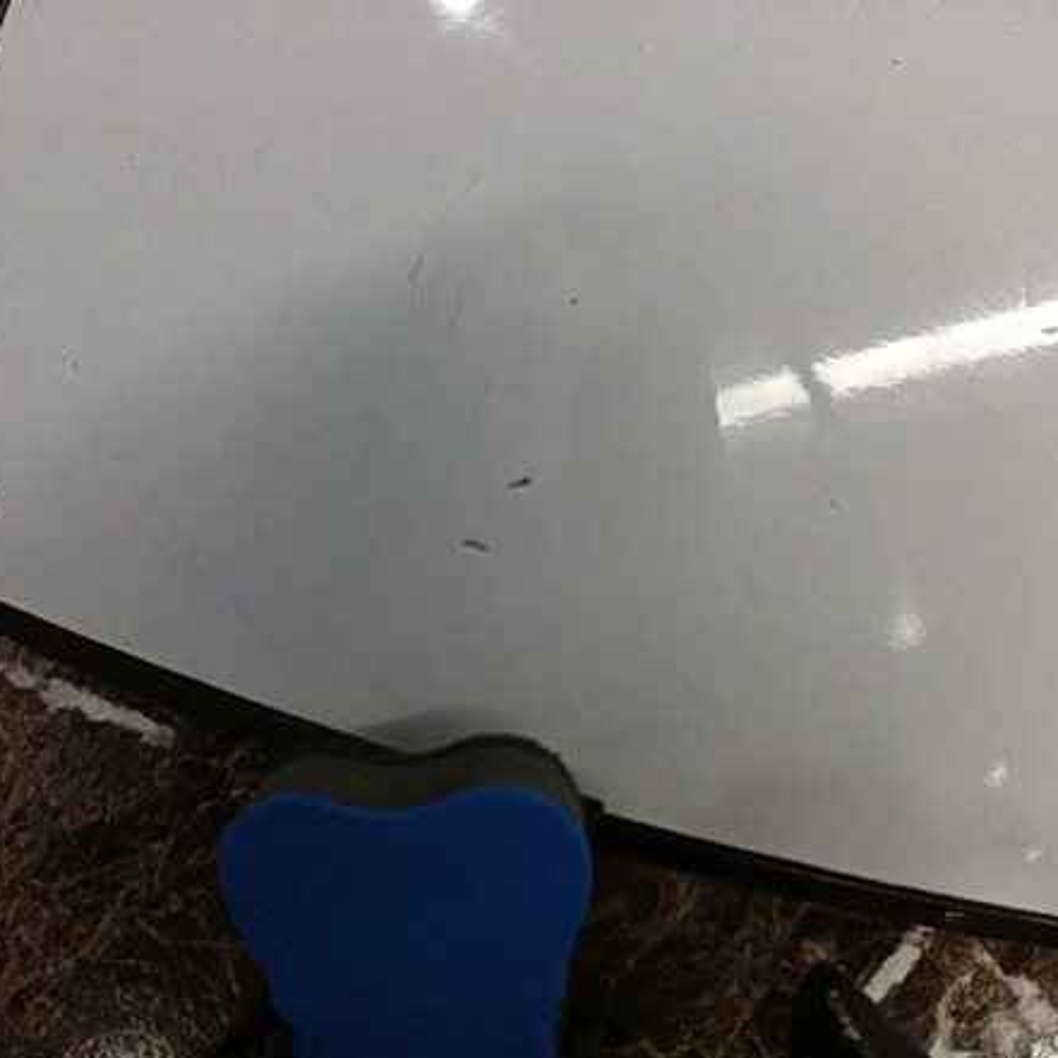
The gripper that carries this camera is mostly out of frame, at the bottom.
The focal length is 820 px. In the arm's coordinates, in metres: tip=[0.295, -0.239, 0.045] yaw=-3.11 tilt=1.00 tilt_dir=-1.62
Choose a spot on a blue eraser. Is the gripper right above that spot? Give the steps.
Blue eraser: at (406, 939)
Spot straight below the gripper: (560, 1014)
Error right in the image: about -0.019 m
Error up in the image: about 0.008 m
Image right, in the arm's axes = (cos(yaw), sin(yaw)) = (cos(-3.11), sin(-3.11)) = (-1.000, -0.032)
Image up, in the arm's axes = (-sin(yaw), cos(yaw)) = (0.032, -1.000)
Move = error right * image right + error up * image up = -0.019 * (-1.000, -0.032) + 0.008 * (0.032, -1.000) = (0.019, -0.007) m
Target = tip + move = (0.295, -0.239) + (0.019, -0.007) = (0.314, -0.246) m
Distance to move = sqrt(0.019^2 + (-0.007)^2) = 0.02025 m
Lined up (within 0.02 m)? 0.02025 >= 0.02, so no
